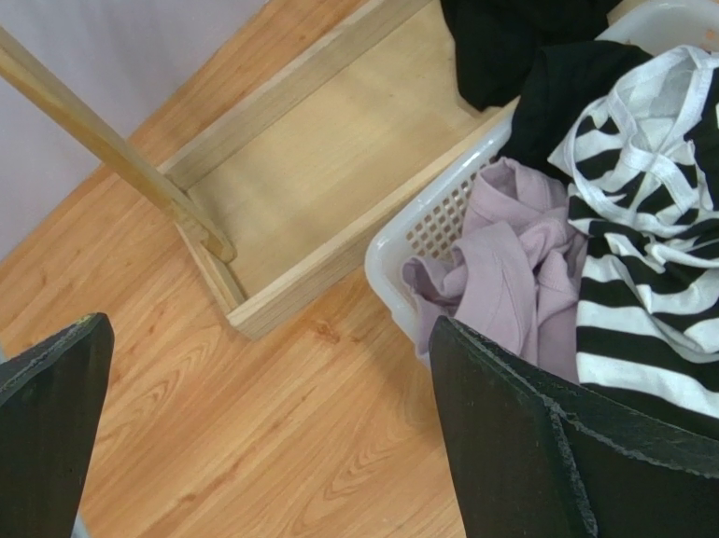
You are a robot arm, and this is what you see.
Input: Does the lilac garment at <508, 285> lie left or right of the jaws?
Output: right
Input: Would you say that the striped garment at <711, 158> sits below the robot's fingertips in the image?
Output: nope
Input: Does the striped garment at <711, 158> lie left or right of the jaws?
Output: right
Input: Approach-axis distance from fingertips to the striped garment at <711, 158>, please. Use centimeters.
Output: about 22.6 cm
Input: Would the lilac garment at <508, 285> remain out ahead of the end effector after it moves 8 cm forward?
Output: yep
